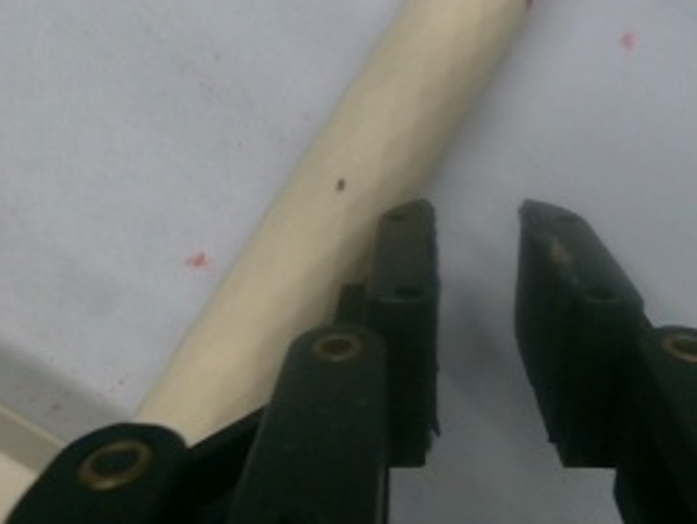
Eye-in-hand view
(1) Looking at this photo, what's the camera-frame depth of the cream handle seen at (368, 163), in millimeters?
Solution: 103 millimeters
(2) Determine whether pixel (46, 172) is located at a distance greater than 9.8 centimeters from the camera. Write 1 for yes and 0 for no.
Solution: 1
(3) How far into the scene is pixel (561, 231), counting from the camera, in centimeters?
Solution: 8.7 centimeters
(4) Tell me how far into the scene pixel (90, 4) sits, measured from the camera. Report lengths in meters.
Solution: 0.148 meters
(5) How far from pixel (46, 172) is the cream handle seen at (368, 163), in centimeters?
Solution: 7.4 centimeters
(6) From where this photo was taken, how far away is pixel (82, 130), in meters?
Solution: 0.139 meters
